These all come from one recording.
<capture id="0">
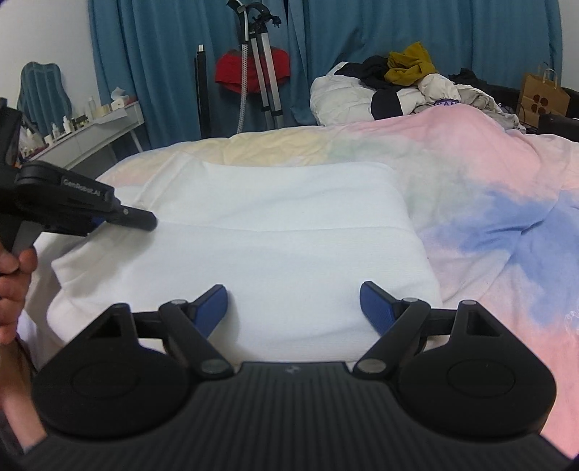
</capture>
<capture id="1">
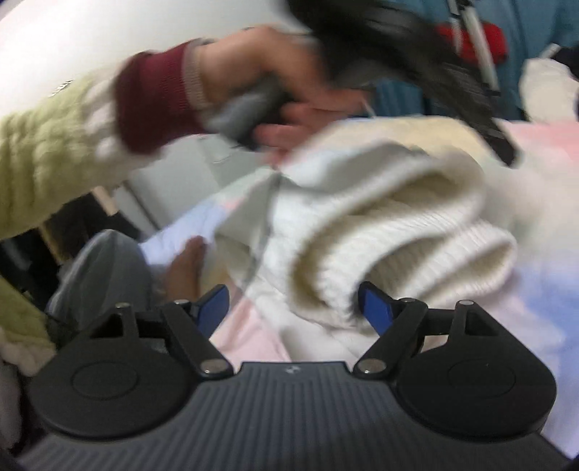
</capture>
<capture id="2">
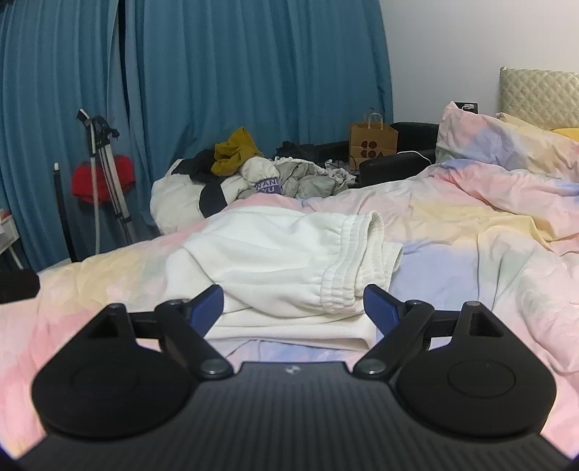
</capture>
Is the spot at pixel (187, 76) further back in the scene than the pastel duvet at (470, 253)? Yes
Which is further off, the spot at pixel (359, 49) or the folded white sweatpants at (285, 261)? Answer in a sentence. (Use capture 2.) The spot at pixel (359, 49) lies farther out.
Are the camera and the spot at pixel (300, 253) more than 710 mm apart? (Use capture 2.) No
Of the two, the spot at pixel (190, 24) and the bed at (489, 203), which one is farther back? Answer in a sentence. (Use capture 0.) That's the spot at pixel (190, 24).
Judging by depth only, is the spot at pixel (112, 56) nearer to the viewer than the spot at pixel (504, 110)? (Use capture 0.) No
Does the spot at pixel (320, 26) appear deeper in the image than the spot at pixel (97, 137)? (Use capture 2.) Yes
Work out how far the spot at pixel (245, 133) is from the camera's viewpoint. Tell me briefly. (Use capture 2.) Somewhere near 1352 mm.
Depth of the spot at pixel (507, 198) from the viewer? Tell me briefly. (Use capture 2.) About 530 mm.
